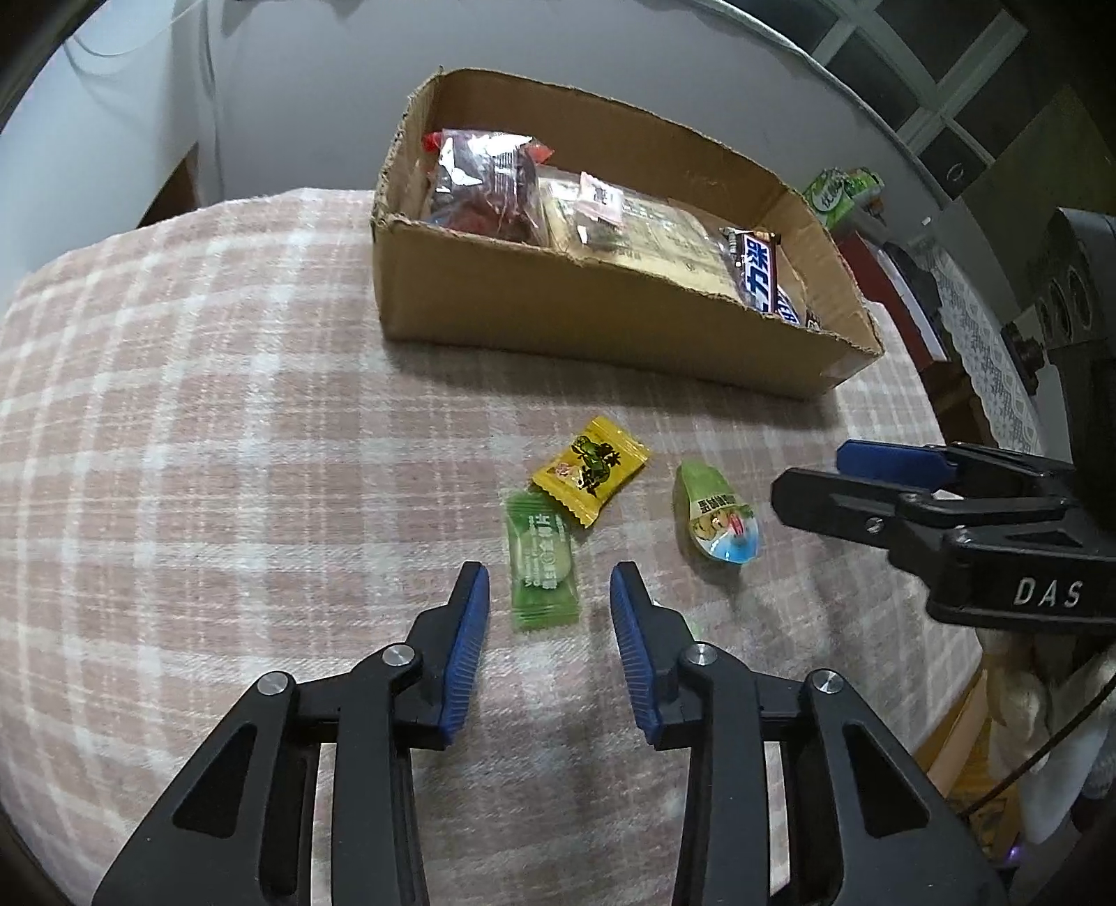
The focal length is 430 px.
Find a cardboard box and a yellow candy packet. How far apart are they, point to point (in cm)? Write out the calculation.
Cardboard box: at (451, 288), depth: about 13.3 cm
Yellow candy packet: at (602, 457), depth: about 16.3 cm
Gap in the image plane: about 7.7 cm
Depth gap = 16.3 - 13.3 = 3.0 cm
Distance = sqrt(gap in the image plane^2 + depth gap^2) = sqrt(7.7^2 + 3.0^2) = 8.3 cm
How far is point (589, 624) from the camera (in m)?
0.147
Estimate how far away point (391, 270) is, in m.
0.124
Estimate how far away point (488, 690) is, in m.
0.128
